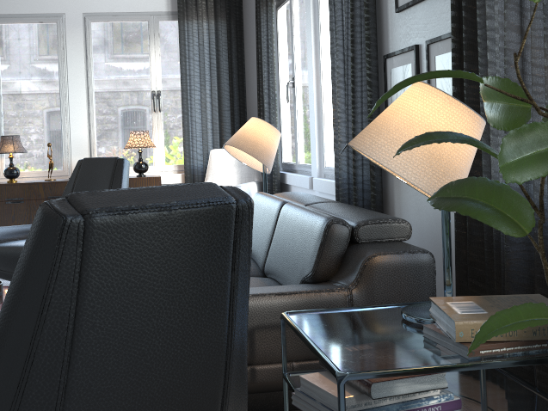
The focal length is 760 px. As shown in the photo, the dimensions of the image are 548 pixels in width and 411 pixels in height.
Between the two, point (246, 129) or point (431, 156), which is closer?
point (431, 156)

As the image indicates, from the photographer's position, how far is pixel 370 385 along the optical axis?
5.43 ft

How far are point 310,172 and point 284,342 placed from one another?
3617 millimetres

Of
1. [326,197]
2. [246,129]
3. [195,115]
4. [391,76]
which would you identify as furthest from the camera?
[195,115]

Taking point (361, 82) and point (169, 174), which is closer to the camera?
point (361, 82)

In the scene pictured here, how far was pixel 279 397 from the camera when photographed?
2.50 metres

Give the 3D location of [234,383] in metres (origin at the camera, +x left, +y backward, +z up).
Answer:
(0.07, -1.42, -0.33)

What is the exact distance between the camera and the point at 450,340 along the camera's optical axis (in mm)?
1728

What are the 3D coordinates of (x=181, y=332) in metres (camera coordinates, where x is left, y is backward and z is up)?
(0.16, -1.28, -0.21)

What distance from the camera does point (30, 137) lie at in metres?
6.67

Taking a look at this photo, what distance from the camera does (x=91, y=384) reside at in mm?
1205

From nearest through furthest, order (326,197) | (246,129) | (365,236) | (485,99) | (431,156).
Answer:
1. (485,99)
2. (431,156)
3. (365,236)
4. (246,129)
5. (326,197)

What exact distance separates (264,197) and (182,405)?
2.31m

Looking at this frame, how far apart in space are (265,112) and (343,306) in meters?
4.17

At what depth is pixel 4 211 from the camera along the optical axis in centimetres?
619

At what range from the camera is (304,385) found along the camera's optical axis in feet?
5.97

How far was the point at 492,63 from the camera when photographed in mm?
2546

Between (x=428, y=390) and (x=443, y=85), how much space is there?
5.64 ft

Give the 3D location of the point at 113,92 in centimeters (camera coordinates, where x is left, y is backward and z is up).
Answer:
(145, -678, 102)

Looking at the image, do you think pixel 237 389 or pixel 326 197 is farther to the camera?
pixel 326 197

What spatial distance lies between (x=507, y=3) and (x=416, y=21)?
1.10m

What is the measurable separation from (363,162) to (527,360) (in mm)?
2422

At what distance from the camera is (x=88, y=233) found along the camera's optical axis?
3.68ft
